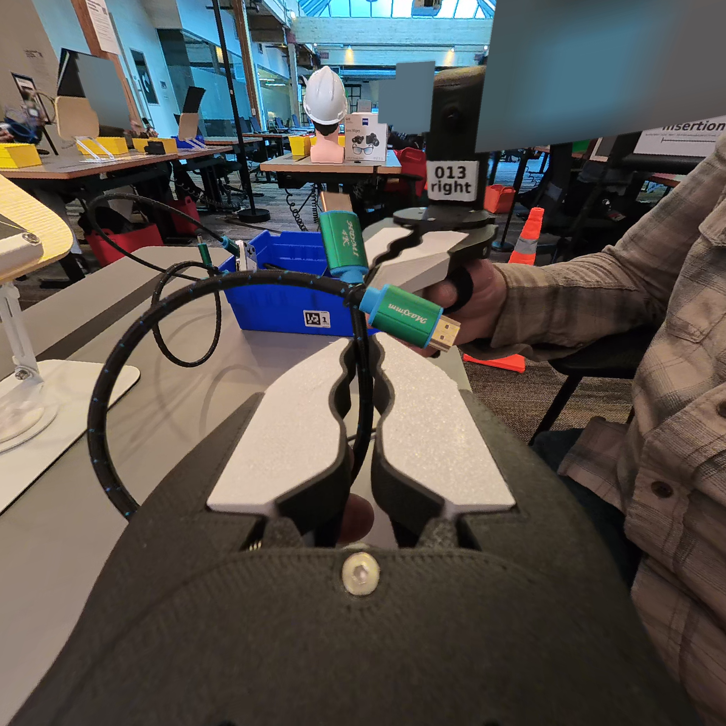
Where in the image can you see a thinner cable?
(220, 321)

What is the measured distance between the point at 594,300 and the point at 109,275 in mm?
877

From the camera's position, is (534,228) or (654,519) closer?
(654,519)

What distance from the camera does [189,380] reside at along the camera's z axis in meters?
0.404

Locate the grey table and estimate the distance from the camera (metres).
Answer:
(177, 412), 0.360 metres

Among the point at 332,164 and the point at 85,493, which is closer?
the point at 85,493

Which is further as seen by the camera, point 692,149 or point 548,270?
point 692,149

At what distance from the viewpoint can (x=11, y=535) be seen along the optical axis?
0.252 metres

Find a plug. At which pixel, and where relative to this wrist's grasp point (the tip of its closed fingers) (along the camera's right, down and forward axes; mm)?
(343,243), offset (-9, -41, -11)

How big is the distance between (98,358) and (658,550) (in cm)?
65.3

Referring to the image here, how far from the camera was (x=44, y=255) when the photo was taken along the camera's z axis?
32.4 centimetres

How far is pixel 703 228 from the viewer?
249mm

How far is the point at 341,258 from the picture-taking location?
0.430ft

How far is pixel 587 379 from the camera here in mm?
1474

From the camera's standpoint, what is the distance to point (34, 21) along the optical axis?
4.204 m

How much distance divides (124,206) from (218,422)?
3473mm

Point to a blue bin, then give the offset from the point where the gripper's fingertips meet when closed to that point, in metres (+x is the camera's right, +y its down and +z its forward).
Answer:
(283, 302), offset (-0.119, -0.079, 0.309)

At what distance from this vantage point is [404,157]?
2146 mm

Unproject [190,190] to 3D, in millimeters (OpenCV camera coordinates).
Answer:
(-1942, -1942, 3435)

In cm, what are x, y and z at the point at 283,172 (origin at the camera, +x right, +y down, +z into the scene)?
(-44.6, -107.3, 171.4)

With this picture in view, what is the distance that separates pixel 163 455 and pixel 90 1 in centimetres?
490.6
